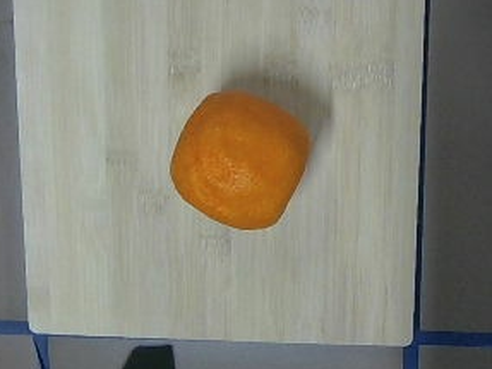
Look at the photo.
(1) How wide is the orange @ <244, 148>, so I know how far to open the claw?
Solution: ~6.7 cm.
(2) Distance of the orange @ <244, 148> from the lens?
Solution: ~41.2 cm.
